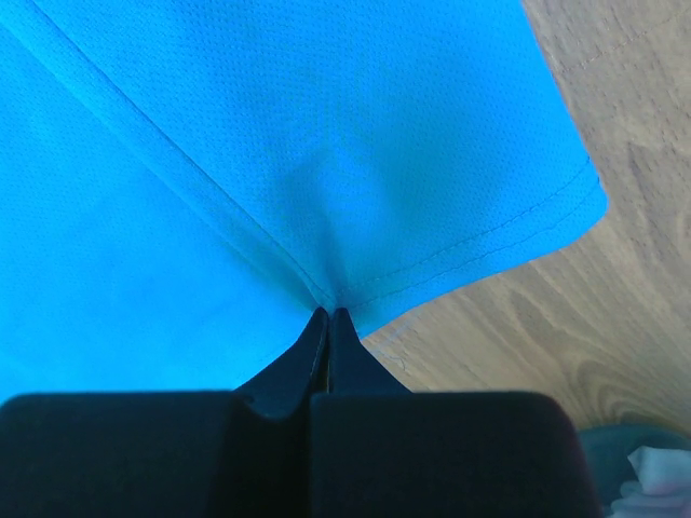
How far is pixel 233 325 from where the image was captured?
163 millimetres

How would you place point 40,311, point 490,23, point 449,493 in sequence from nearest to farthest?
point 449,493, point 490,23, point 40,311

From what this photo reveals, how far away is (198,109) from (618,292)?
16.5 centimetres

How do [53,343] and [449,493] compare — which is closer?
[449,493]

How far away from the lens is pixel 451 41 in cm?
10.8

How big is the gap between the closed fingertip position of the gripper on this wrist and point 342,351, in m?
0.046

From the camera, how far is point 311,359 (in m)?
0.098

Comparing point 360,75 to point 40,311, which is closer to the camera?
point 360,75

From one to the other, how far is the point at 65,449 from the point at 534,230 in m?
0.137

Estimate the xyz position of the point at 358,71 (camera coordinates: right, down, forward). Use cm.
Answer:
(0.3, -5.1, 11.3)

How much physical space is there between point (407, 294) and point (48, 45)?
0.127 meters

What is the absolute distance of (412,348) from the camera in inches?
6.95

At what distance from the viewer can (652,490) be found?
0.214 metres

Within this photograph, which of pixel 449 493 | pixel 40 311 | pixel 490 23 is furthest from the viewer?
pixel 40 311

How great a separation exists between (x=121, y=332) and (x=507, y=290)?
14.9cm

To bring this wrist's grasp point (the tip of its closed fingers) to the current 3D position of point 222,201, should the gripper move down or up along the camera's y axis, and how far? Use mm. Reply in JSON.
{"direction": "up", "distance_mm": 38}

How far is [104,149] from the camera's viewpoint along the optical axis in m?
0.125

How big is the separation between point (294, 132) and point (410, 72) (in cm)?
3.6

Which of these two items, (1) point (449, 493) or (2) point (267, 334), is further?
(2) point (267, 334)

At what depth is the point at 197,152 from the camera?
126 mm

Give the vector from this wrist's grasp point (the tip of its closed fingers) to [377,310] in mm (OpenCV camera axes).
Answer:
(16, -2, 5)

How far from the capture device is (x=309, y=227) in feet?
0.453

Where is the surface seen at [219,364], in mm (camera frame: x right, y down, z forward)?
(-52, 42, 174)

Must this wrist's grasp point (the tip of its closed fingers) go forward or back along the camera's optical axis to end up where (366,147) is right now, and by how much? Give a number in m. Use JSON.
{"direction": "back", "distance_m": 0.025}

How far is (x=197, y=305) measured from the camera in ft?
0.516

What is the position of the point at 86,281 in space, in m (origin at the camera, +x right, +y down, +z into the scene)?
(-0.092, 0.007, 0.150)

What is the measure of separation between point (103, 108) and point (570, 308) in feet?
0.581
